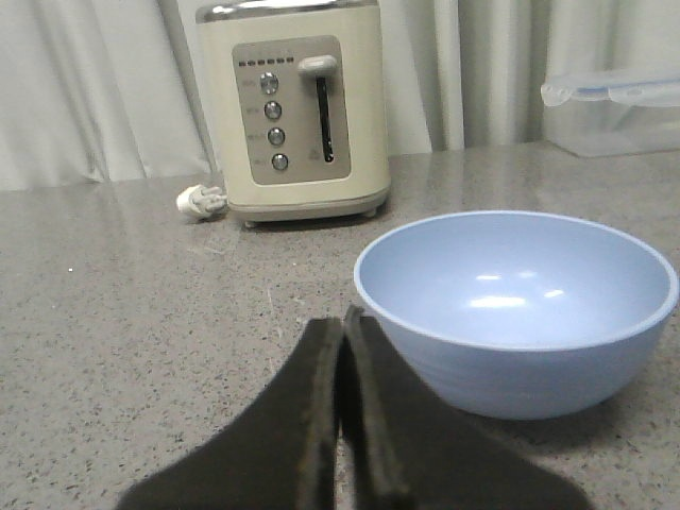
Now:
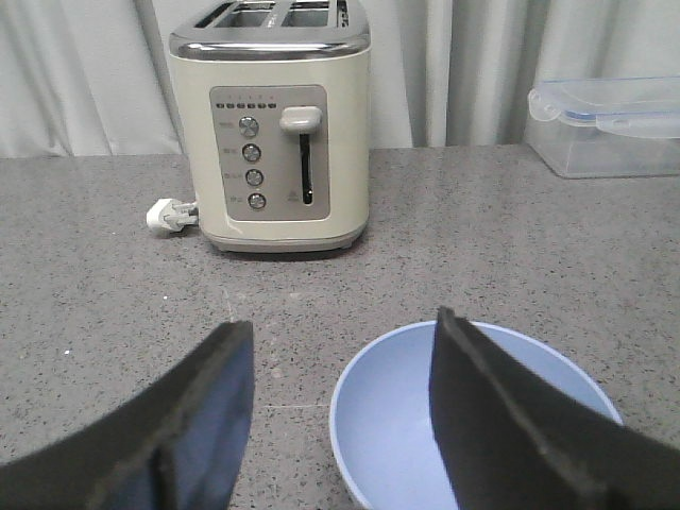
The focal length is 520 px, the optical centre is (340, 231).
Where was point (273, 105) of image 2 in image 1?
[291, 59]
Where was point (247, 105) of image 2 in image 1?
[266, 61]
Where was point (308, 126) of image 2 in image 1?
[324, 68]
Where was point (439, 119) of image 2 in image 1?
[456, 122]
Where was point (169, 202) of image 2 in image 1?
[198, 188]
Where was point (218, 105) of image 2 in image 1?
[240, 64]
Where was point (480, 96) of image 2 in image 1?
[494, 98]
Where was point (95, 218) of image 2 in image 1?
[127, 216]
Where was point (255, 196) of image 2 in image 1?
[278, 156]
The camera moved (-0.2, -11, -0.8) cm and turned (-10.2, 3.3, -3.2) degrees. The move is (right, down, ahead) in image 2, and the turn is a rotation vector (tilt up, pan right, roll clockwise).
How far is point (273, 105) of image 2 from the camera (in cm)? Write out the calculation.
Same point in image 1: (291, 59)
Lens distortion: small
Without the rotation = (291, 59) rotated by (10.2, -3.3, 3.2) degrees = (269, -57)
Disparity in y = -57 - 105 = -162 px
Pixels from centre = -57 - 231 = -288 px
Depth = (focal length × move down - pixels from centre × move ahead) / disparity = (520 × (-11) - (-288) × (-0.8)) / (-162) = (-5720 - 230.4) / (-162) = -5950.4 / (-162) = 36.7 cm
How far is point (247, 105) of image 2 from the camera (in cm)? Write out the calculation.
Same point in image 1: (266, 61)
Lens distortion: small
Without the rotation = (266, 61) rotated by (10.2, -3.3, 3.2) degrees = (241, -57)
Disparity in y = -57 - 105 = -162 px
Pixels from centre = -57 - 231 = -288 px
Depth = (focal length × move down - pixels from centre × move ahead) / disparity = (520 × (-11) - (-288) × (-0.8)) / (-162) = (-5720 - 230.4) / (-162) = -5950.4 / (-162) = 36.7 cm
